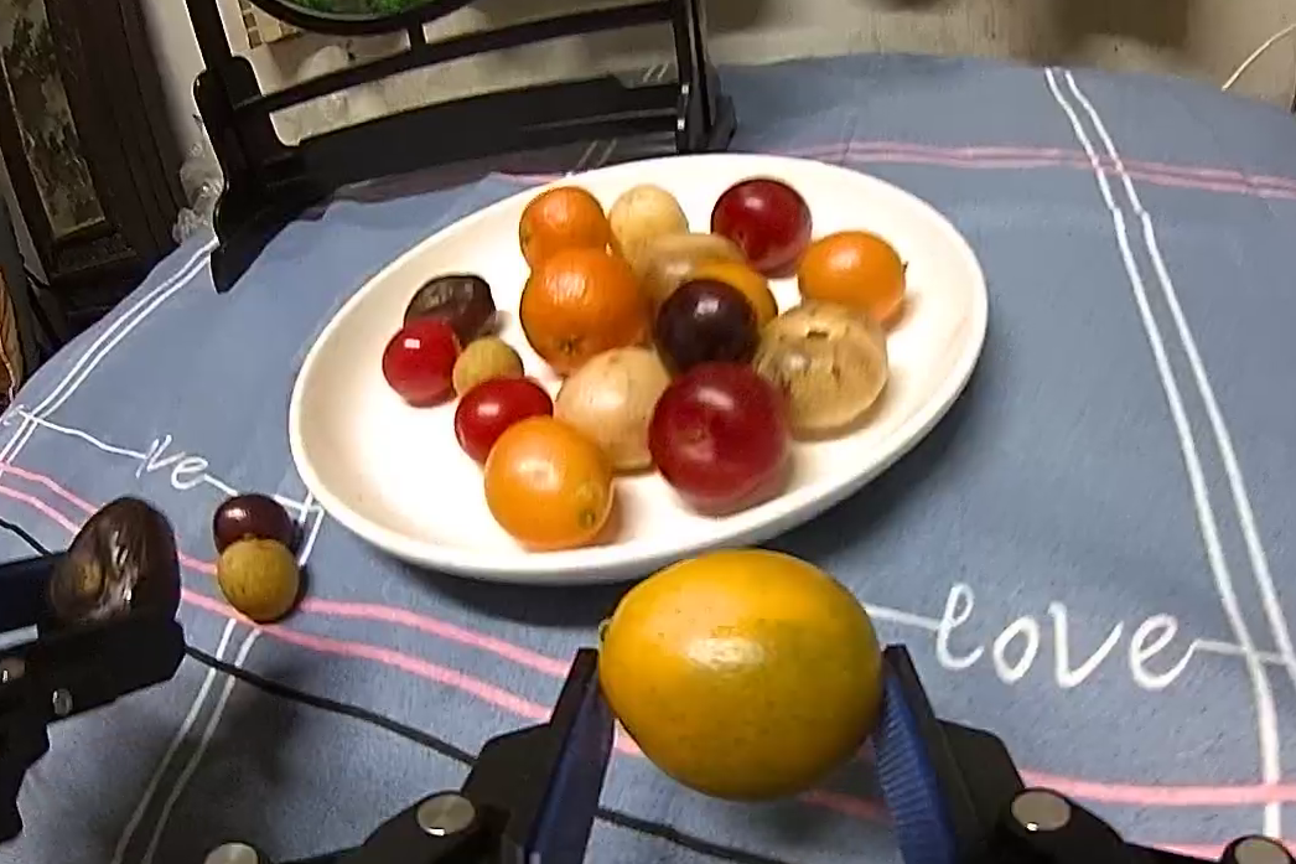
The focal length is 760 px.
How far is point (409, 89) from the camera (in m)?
1.070
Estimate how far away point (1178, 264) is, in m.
0.277
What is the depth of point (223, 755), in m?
0.180
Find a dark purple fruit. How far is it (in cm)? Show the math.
Pixel: (705, 324)
Edges: (655, 331), (755, 314)
Size in pixels = √((755 - 655)² + (331 - 314)²) = 101 px
Actual size ≈ 3.0 cm
Distance from the camera = focal length · actual size / size in pixels = 760 · 3.0 / 101 = 22.6 cm
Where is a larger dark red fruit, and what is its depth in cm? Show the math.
Pixel: (719, 435)
Edges: (648, 437), (788, 437)
Size in pixels = 788 - 648 = 140 px
Actual size ≈ 3.7 cm
Distance from the camera = focal length · actual size / size in pixels = 760 · 3.7 / 140 = 20.1 cm
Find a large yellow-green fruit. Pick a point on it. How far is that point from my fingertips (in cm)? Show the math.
Where the fingertips would meet: pixel (753, 686), depth ≈ 12.9 cm
Large yellow-green fruit: pixel (740, 665), depth ≈ 9.8 cm
Forward = object depth - fingertip depth = 9.8 - 12.9 = -3.1 cm
Right of the fingertips ≈ -0.2 cm
Down from the fingertips ≈ -1.2 cm
Distance = √(forward² + right² + down²) = √((-3.1)² + (-0.2)² + (-1.2)²) = 3.3 cm
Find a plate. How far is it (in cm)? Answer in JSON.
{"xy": [388, 469], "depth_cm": 24.7}
